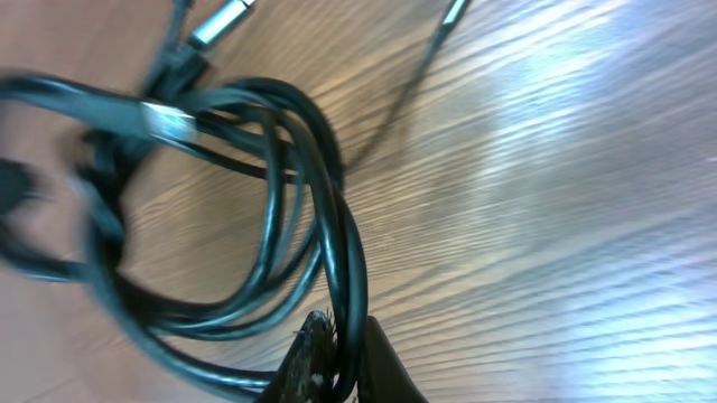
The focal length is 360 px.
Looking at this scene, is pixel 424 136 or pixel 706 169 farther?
pixel 424 136

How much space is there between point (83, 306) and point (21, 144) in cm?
31.0

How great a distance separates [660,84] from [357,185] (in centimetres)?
19.5

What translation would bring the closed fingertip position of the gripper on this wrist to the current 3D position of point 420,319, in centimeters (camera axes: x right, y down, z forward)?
(5.3, 6.2, 19.7)

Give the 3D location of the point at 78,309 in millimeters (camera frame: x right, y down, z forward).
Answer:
(-525, 209, 683)

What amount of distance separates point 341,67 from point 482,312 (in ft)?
0.692

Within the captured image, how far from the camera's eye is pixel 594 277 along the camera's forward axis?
0.220 metres

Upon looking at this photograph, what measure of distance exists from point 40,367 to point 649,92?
99.7 centimetres

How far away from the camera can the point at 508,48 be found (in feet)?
0.711

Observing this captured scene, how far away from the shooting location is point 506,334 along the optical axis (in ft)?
0.844

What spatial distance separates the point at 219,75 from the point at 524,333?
34.0cm

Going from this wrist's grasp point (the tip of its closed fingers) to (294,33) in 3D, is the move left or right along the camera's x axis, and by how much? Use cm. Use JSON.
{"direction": "left", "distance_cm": 4.9}

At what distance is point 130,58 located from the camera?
1.366 feet

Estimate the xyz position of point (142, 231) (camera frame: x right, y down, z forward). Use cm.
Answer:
(-28.8, 4.3, 49.0)

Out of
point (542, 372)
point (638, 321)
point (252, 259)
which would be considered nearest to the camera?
point (638, 321)

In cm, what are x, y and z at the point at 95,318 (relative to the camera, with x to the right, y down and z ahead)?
(-46.9, 21.5, 65.1)

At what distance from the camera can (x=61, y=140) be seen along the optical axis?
554mm

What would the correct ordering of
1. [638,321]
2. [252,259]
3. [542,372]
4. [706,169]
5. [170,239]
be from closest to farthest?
[706,169], [638,321], [542,372], [252,259], [170,239]

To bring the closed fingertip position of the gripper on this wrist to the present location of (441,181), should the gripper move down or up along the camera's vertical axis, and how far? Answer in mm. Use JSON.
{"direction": "up", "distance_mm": 47}

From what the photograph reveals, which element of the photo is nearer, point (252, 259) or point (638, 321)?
point (638, 321)

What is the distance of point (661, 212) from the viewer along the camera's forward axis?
196 millimetres

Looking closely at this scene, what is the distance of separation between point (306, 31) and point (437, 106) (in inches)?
4.88

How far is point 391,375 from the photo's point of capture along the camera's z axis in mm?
63

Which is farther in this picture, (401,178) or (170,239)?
(170,239)

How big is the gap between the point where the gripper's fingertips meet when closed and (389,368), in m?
0.031

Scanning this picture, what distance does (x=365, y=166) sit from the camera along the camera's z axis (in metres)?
0.286

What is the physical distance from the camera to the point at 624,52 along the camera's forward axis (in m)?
0.189
